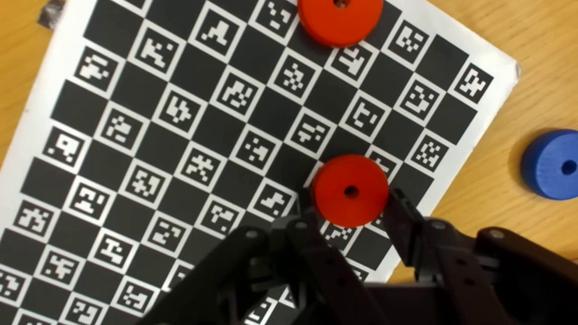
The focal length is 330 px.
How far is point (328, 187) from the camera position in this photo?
15.7cm

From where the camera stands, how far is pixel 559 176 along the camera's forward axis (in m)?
0.173

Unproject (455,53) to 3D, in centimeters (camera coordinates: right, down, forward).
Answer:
(8.0, -5.4, 16.0)

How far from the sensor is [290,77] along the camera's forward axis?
0.513ft

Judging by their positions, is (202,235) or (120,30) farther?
(202,235)

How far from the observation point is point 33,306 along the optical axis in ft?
0.566

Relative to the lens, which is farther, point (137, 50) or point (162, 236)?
point (162, 236)

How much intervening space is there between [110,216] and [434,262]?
0.148m

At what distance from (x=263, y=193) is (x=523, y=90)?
146mm

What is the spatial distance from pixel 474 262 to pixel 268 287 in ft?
0.221

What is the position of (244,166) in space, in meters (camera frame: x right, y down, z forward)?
(-0.023, 0.001, 0.165)

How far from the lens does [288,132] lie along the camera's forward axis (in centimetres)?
16.2

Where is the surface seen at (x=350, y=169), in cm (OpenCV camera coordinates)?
(2.8, 0.3, 15.5)

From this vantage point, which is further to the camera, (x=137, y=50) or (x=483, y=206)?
(x=483, y=206)

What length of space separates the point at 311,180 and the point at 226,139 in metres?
0.047

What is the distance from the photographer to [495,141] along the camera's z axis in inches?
7.03

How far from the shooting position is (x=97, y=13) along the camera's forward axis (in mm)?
143

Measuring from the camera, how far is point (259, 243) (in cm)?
11.3

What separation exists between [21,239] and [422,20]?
0.221 metres

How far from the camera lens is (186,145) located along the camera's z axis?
0.524ft

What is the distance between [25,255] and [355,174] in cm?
16.8
